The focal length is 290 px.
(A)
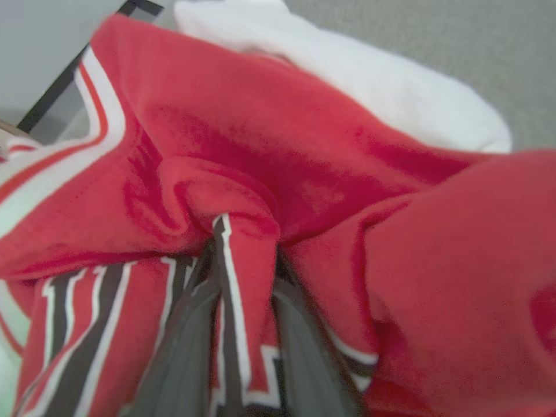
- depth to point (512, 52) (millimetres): 168
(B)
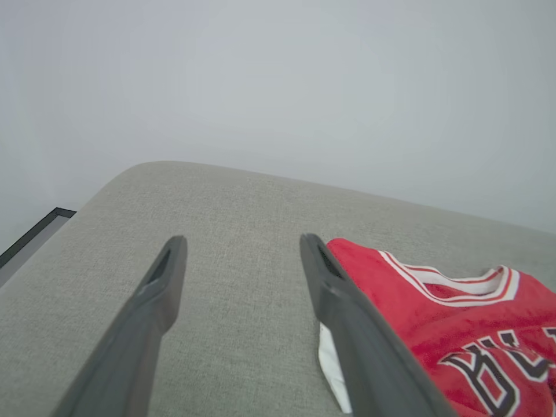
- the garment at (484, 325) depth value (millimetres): 267
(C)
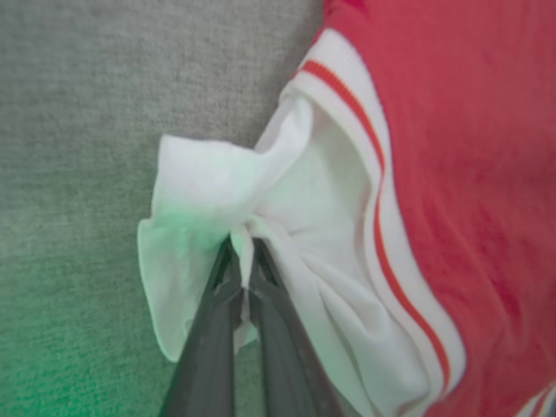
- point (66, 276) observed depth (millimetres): 64
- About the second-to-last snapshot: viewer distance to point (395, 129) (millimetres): 543
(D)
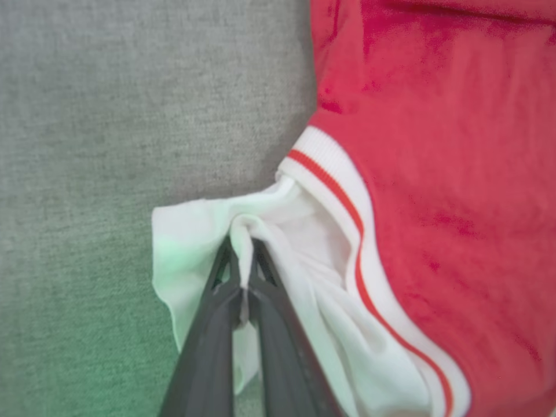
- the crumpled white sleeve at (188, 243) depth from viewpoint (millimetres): 85
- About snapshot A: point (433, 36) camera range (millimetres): 166
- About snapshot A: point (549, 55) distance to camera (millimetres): 171
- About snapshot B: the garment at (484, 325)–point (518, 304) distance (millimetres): 50
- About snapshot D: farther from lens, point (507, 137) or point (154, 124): point (507, 137)
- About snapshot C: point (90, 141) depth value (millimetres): 62
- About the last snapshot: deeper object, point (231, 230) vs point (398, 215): point (398, 215)
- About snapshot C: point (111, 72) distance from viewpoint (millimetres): 62
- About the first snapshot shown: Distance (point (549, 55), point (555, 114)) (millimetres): 45
